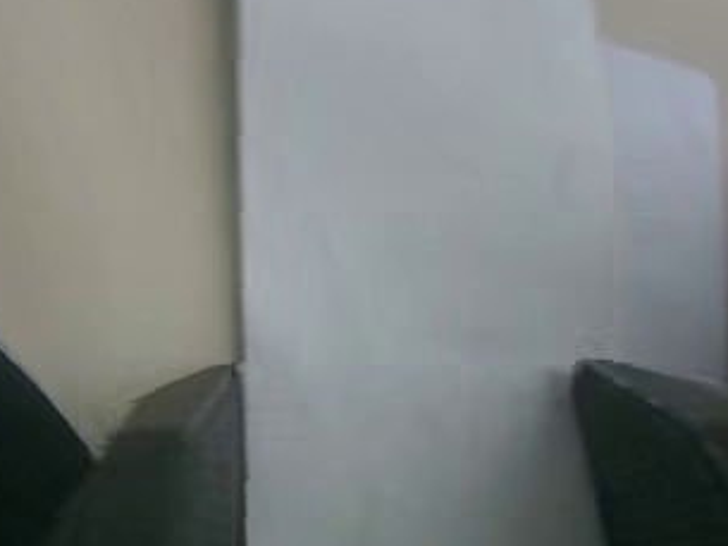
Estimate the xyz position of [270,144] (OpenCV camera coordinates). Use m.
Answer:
(-0.011, -0.014, 0.107)

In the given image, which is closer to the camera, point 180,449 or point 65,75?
point 180,449

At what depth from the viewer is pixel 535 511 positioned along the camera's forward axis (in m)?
0.099

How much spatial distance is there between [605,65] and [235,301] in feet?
0.178

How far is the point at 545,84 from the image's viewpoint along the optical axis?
114mm

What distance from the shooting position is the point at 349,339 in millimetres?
100

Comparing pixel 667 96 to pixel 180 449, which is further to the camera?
pixel 667 96

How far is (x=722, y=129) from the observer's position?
11.9 centimetres

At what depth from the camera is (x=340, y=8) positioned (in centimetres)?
11.3

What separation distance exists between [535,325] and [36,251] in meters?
0.054

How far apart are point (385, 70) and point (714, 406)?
54 mm

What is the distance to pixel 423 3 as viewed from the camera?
0.115m

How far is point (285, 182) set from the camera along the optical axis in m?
0.106

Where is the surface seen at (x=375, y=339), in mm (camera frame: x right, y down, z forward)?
(1, 7, 100)

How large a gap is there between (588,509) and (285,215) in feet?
0.149

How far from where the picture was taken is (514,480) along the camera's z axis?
9.9 cm

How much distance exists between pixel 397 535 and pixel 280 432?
0.016m

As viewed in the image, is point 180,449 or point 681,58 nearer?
point 180,449

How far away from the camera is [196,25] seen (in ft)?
0.372

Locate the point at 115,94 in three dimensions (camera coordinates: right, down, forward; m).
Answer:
(-0.029, -0.021, 0.109)

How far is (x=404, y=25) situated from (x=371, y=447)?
5.0 centimetres
